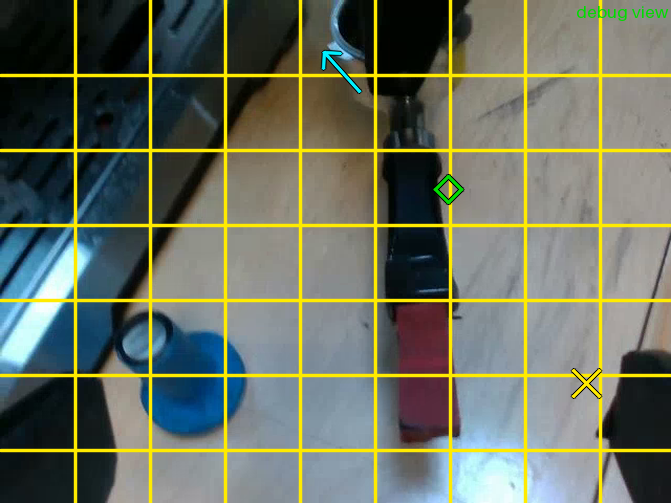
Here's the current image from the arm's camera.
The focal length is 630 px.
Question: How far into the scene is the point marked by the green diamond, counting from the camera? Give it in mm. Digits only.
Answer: 355

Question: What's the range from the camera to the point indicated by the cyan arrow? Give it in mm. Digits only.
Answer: 410

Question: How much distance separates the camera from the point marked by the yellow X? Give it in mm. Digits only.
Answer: 300

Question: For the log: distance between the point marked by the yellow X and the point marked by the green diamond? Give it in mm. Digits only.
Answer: 125

